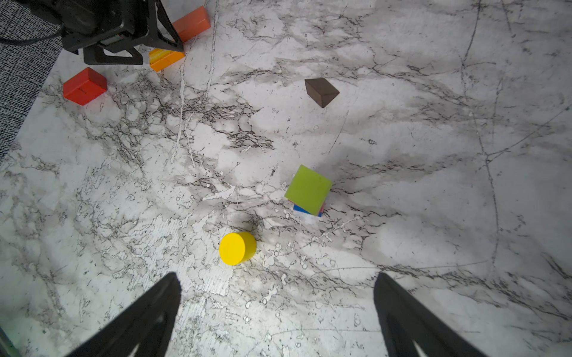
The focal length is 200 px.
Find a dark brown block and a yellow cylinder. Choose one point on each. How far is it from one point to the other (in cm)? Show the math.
Dark brown block: at (322, 91), depth ≈ 22.3 cm
Yellow cylinder: at (237, 247), depth ≈ 20.3 cm
Offset across the image ≈ 18.0 cm
Depth offset = 22.3 - 20.3 = 2.0 cm
Straight-line distance = √(offset across the image² + depth offset²) = √(18.0² + 2.0²) = 18.1 cm
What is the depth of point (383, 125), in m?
0.219
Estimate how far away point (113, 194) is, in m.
0.304
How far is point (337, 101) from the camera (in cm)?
23.9
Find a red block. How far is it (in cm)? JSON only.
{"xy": [84, 86], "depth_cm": 34.2}
